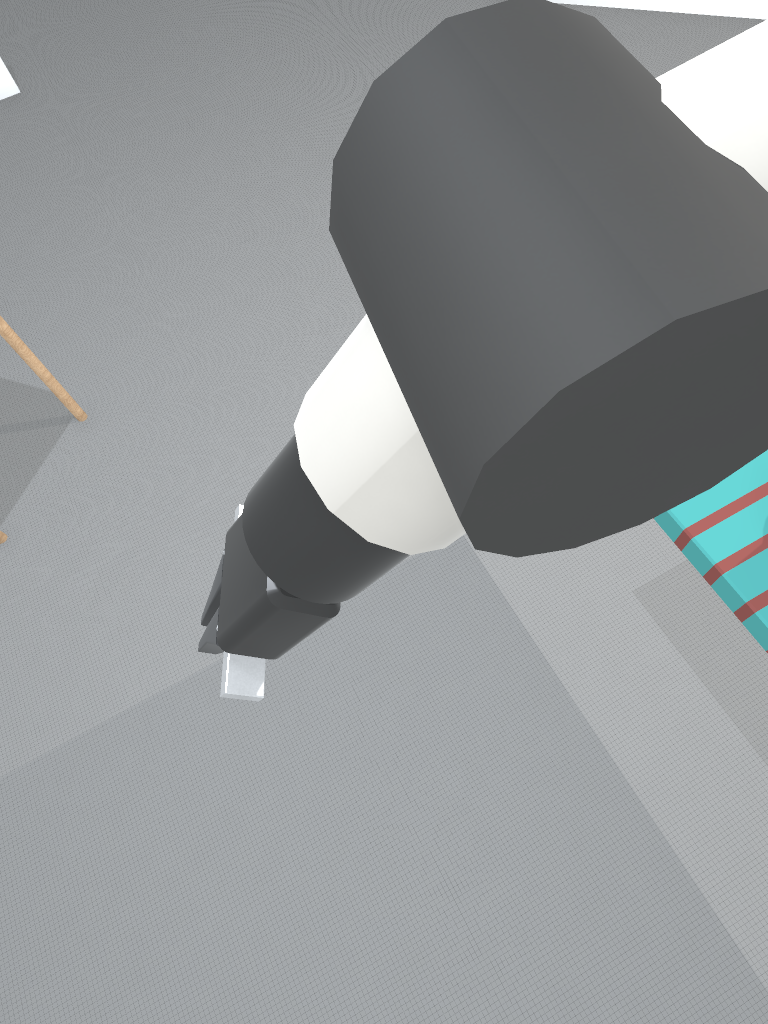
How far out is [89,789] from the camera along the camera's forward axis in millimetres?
1299

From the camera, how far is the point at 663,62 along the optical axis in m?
2.197

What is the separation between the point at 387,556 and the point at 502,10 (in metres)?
0.133

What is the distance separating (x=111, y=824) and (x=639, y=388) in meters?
1.448

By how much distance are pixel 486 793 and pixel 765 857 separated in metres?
0.496

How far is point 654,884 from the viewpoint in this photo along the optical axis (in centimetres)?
113.3

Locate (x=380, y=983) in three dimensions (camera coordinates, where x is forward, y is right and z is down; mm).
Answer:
(1107, -6, 818)

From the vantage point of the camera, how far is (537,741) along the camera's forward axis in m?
1.258

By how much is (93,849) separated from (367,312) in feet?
4.669

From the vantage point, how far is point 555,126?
112 millimetres

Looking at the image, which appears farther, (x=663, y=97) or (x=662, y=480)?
(x=662, y=480)

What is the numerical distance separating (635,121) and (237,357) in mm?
1769

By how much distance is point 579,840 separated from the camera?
1175 millimetres

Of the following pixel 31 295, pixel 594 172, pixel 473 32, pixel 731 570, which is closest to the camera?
pixel 594 172

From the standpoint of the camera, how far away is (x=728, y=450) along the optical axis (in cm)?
13.9

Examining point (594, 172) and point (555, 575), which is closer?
point (594, 172)

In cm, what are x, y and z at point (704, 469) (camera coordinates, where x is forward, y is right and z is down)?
(14.4, 7.3, -1.0)

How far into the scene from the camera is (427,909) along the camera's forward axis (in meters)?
1.149

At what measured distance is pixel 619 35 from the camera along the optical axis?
2.292 meters

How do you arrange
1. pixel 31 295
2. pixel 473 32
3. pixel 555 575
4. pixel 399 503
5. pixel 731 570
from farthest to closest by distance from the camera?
pixel 31 295, pixel 555 575, pixel 731 570, pixel 399 503, pixel 473 32

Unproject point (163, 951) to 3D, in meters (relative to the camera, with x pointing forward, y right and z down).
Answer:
(1.159, -0.401, 0.799)
